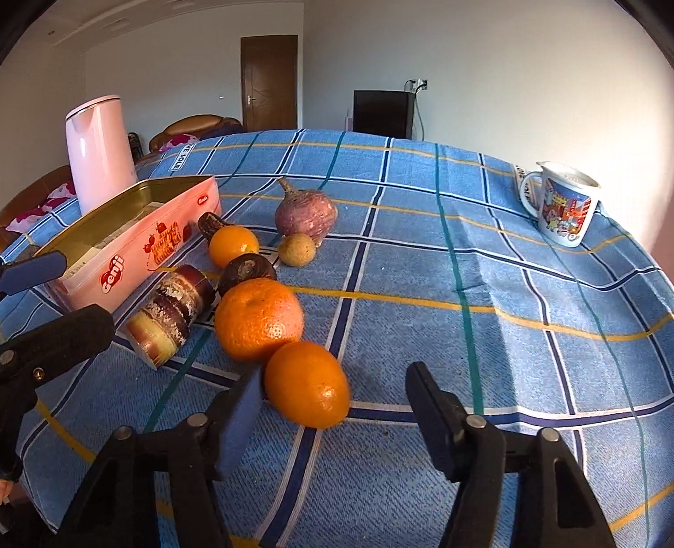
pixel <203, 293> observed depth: 0.152 metres
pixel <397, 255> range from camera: 0.218 metres
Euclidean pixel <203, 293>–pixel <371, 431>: 0.122 metres
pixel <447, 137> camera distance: 1.331 metres
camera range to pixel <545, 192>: 0.272 metres
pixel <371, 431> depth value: 0.106 metres
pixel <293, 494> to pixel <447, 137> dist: 1.660 metres
